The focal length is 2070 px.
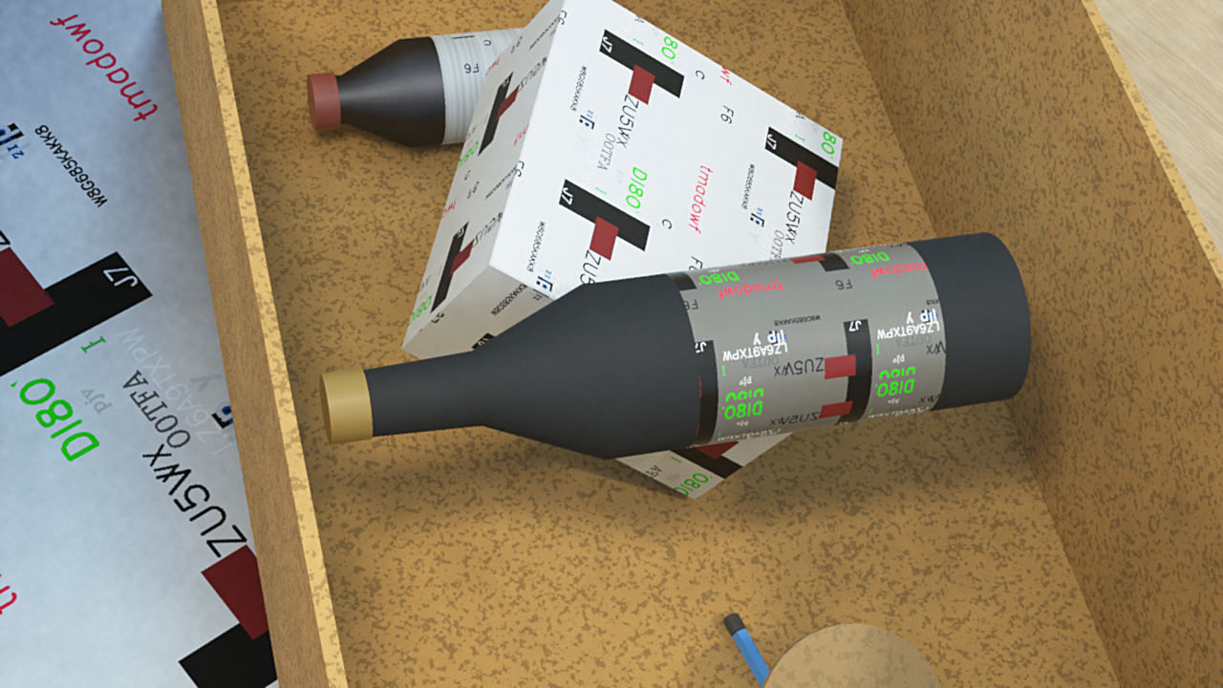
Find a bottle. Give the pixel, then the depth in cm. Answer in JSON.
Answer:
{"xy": [721, 354], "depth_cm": 86.0}

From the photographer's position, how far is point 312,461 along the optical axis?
1009 mm

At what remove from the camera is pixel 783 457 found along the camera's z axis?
1047 millimetres

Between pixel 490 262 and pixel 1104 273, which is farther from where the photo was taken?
pixel 1104 273

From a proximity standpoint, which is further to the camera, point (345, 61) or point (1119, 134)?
point (345, 61)

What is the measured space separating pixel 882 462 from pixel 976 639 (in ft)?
0.344

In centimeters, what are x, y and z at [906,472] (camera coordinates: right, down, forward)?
(15.0, 6.5, 105.2)

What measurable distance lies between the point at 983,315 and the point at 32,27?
0.566 metres

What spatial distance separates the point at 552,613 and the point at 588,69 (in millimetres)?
260

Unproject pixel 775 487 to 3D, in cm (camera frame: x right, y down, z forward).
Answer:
(8.2, 7.2, 103.6)

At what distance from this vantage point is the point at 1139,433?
94.9 centimetres

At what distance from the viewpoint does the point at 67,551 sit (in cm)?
96.7

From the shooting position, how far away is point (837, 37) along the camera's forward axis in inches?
47.94

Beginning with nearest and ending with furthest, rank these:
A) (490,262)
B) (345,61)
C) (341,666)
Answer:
(341,666)
(490,262)
(345,61)

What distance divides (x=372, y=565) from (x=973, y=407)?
326 mm

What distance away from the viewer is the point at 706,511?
1.023 metres

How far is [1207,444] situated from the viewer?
0.892 meters

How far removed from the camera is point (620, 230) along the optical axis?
0.953m
